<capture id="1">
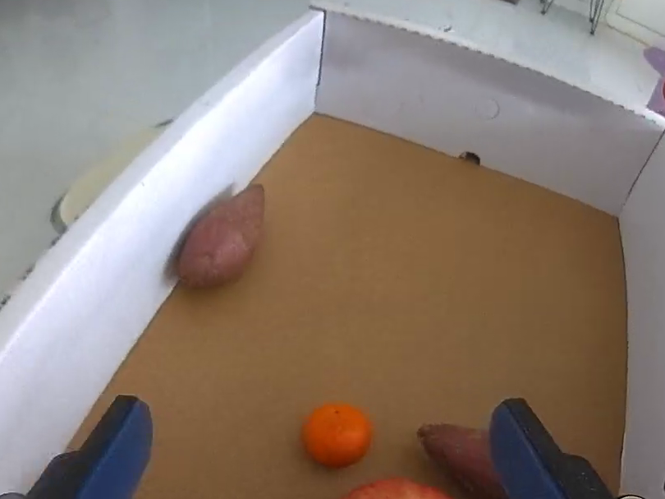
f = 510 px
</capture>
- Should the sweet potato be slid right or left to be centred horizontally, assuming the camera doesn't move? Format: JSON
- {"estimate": "right"}
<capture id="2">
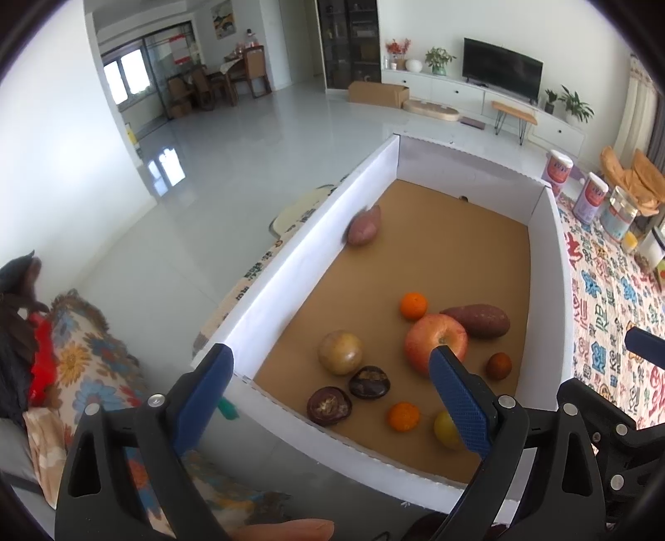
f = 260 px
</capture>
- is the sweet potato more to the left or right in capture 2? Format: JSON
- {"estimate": "right"}
